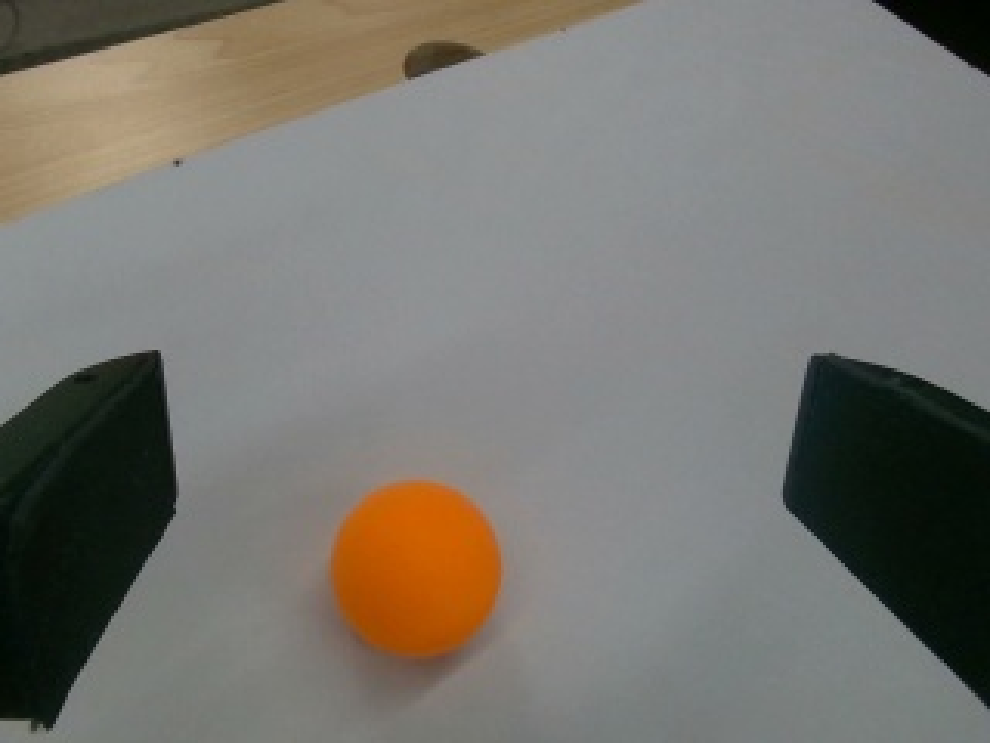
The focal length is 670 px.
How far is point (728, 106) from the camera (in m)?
0.309
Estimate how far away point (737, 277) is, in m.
0.254
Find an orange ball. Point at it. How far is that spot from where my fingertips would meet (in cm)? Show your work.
Where the fingertips would meet: at (468, 383), depth ≈ 11.2 cm
Orange ball: at (416, 552), depth ≈ 14.8 cm
Forward = object depth - fingertip depth = 14.8 - 11.2 = 3.6 cm
Right of the fingertips ≈ -0.8 cm
Down from the fingertips ≈ 3.8 cm
Straight-line distance = √(forward² + right² + down²) = √(3.6² + (-0.8)² + 3.8²) = 5.3 cm
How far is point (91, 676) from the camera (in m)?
0.157
